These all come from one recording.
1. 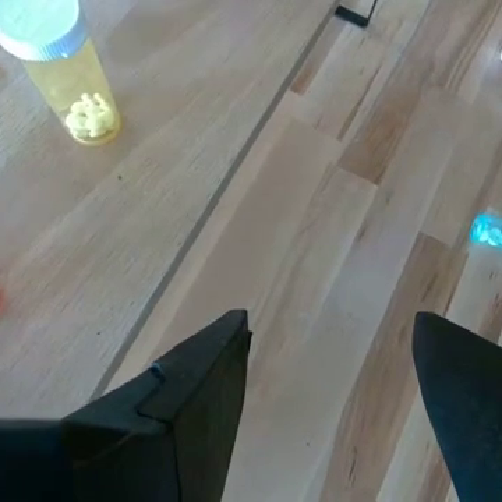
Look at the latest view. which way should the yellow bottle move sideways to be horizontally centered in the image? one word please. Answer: Right.
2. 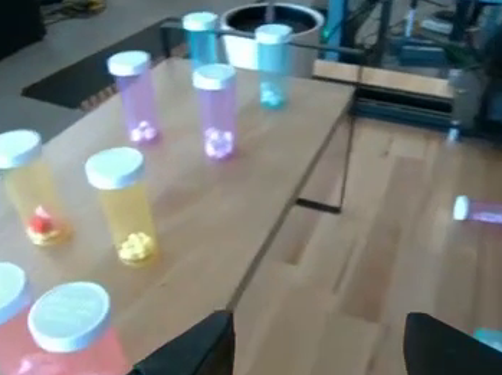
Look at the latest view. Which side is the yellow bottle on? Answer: Left.
